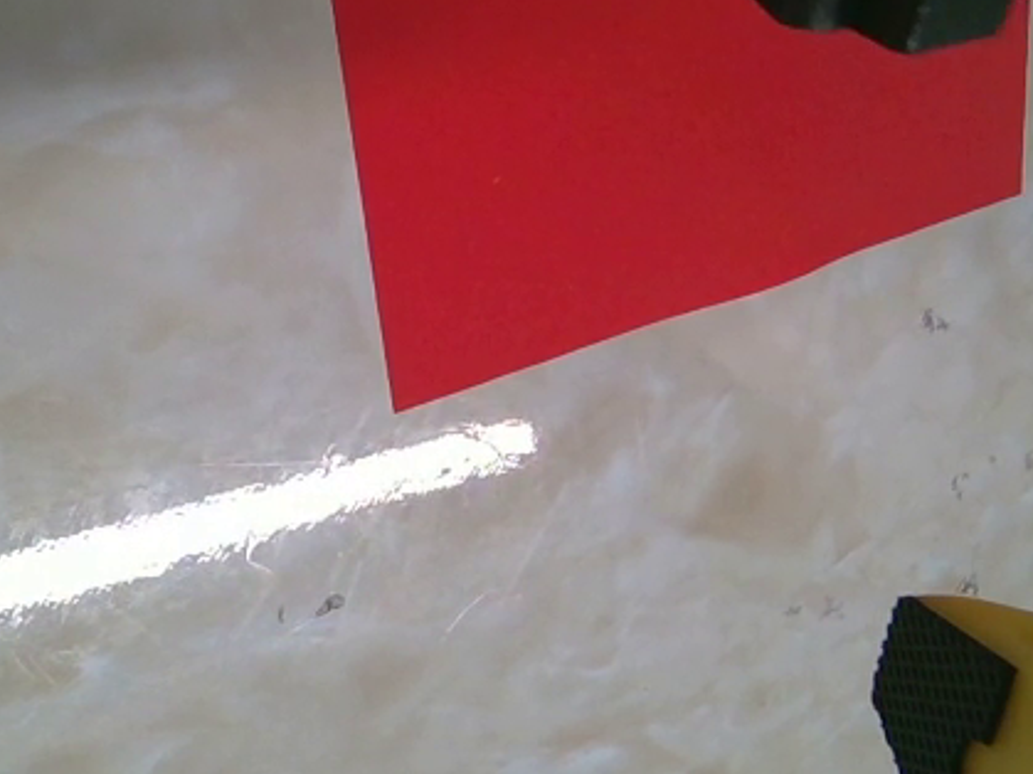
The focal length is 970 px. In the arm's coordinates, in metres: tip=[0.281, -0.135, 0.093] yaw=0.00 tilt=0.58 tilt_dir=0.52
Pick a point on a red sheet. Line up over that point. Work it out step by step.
Red sheet: at (602, 151)
Going straight down, the gripper lands at: (168, 411)
Offset right in the picture ≈ 0.090 m
Offset up in the picture ≈ 0.042 m
Picture right, in the arm's axes = (cos(yaw), sin(yaw)) = (cos(0.00), sin(0.00)) = (1.000, 0.000)
Picture up, in the arm's axes = (-sin(yaw), cos(yaw)) = (0.000, 1.000)
Move = offset right × picture right + offset up × picture up = 0.090 × (1.000, 0.000) + 0.042 × (0.000, 1.000) = (0.090, 0.042) m
Goal = tip + move = (0.281, -0.135) + (0.090, 0.042) = (0.371, -0.093) m
Length of the move = √(0.090² + 0.042²) = 0.099 m
Lined up before the move (within 0.02 m)? 0.099 ≥ 0.02, so no
